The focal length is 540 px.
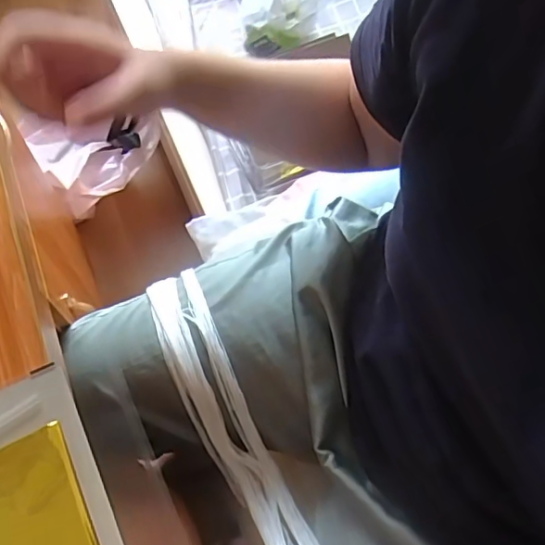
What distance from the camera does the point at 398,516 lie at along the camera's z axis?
0.488m

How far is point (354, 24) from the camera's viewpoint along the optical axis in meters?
0.892

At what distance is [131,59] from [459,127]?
0.207 metres

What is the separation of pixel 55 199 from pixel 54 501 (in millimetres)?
727

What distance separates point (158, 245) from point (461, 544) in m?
1.017

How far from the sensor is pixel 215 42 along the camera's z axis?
0.876 m

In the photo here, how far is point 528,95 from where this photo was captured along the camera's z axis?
25.6 cm

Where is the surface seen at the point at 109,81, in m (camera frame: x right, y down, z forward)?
(-0.103, -0.121, 0.332)

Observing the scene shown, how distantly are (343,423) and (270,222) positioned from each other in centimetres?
29.3

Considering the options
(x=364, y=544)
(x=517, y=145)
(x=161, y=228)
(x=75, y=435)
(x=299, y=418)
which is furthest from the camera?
(x=161, y=228)

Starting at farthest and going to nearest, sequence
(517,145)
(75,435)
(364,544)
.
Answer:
(364,544) → (75,435) → (517,145)

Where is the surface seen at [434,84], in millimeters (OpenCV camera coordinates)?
(88, -102, 294)

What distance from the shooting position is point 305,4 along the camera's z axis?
0.799 m

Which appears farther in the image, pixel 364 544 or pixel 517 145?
pixel 364 544

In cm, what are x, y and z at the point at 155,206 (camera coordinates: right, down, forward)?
(-27.4, -15.5, 124.8)

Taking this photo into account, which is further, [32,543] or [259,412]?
[259,412]

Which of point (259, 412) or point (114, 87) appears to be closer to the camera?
point (114, 87)

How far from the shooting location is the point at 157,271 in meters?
1.362

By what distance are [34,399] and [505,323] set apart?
26.7cm

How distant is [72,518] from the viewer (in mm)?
290

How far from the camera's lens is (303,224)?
0.593 metres

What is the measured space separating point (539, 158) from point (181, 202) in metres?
1.089

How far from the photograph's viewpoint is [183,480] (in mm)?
919
